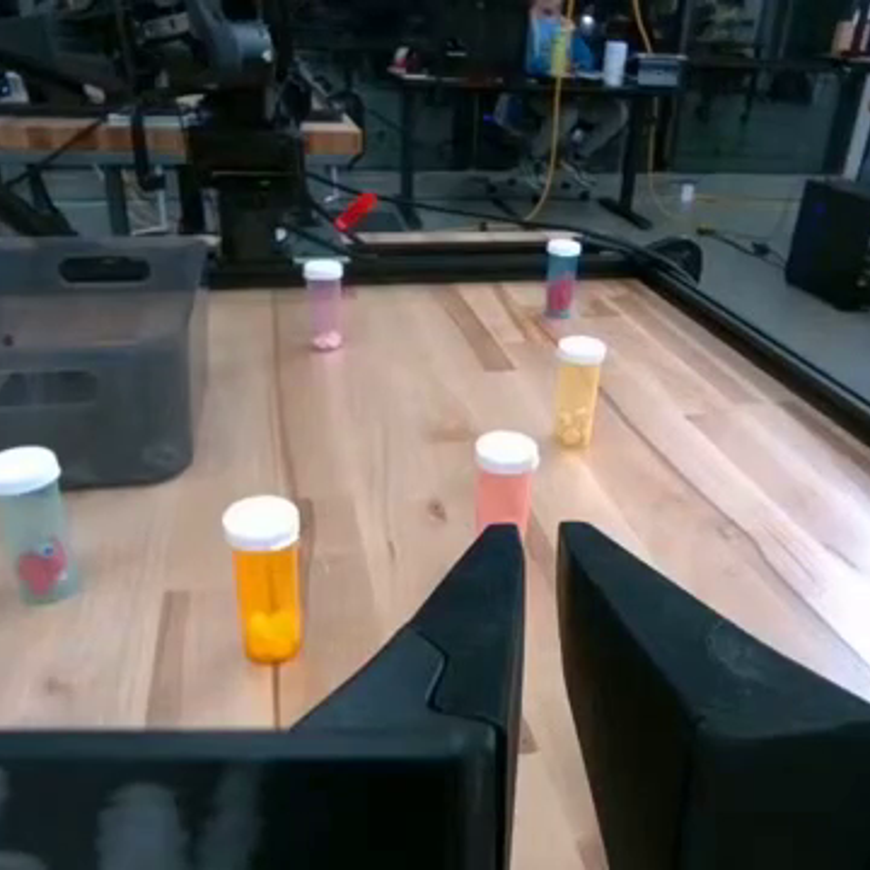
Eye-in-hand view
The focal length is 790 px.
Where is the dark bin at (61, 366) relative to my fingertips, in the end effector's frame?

20.5 cm left, 4.4 cm down, 25.2 cm forward

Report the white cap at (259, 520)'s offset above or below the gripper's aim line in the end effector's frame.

7.1 cm down

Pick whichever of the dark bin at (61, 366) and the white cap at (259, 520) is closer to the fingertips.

white cap

